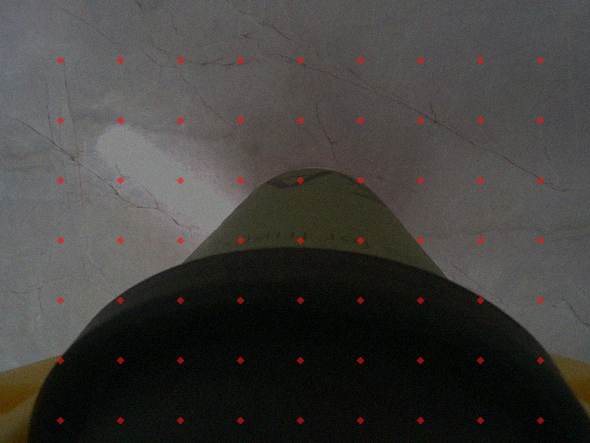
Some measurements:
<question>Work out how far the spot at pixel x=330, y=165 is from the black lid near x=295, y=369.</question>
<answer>around 10.6 centimetres</answer>
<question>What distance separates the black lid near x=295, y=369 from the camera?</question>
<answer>around 5.0 centimetres</answer>
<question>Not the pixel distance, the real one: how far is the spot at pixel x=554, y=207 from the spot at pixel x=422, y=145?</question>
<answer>around 6.1 centimetres</answer>
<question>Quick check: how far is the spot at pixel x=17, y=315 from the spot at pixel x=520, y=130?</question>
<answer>around 25.1 centimetres</answer>
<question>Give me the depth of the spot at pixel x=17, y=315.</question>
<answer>around 18.9 centimetres</answer>
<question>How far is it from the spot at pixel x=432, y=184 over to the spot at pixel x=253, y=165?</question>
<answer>around 7.3 centimetres</answer>
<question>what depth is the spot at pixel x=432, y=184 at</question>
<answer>around 14.5 centimetres</answer>
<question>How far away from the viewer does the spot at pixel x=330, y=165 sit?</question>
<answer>around 14.5 centimetres</answer>
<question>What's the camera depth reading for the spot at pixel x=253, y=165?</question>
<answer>around 14.8 centimetres</answer>
